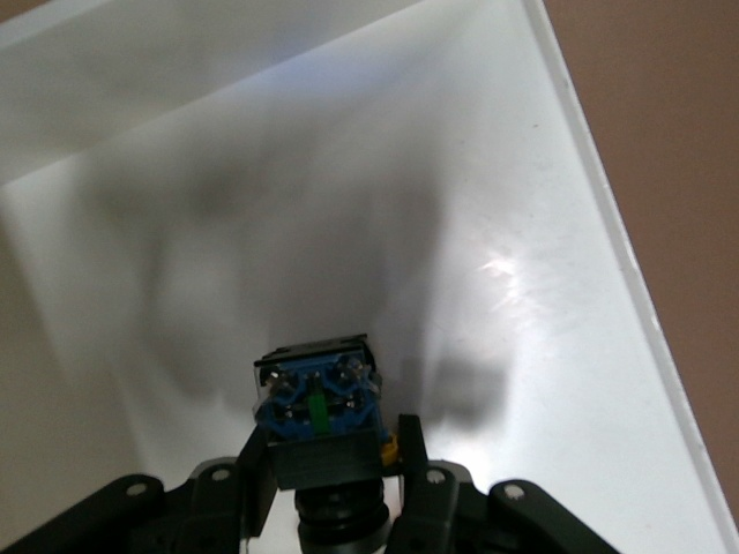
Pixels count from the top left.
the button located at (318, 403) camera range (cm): 13.0
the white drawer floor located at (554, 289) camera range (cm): 15.6
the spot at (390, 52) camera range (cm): 15.6
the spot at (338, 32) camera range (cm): 15.4
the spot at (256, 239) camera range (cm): 16.4
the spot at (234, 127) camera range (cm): 16.2
